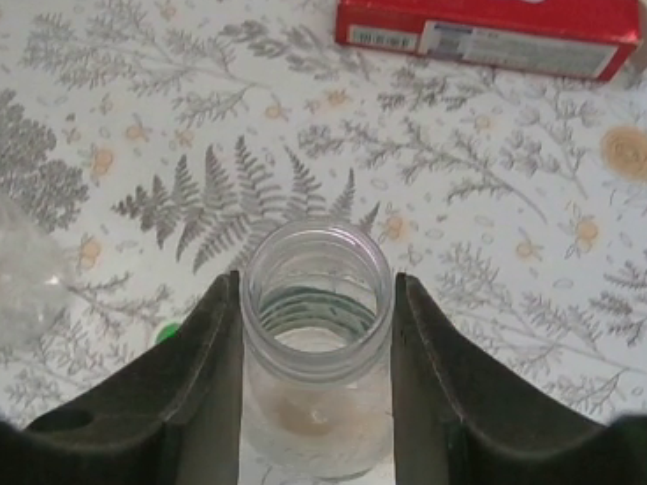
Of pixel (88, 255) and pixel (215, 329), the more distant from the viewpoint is pixel (88, 255).
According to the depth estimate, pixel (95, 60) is 44.7 centimetres from the camera.
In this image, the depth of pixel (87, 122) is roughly 43.0 centimetres.
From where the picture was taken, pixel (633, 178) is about 42.9 centimetres away.
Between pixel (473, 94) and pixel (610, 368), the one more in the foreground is pixel (610, 368).
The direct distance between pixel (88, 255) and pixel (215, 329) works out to 30.4 centimetres.
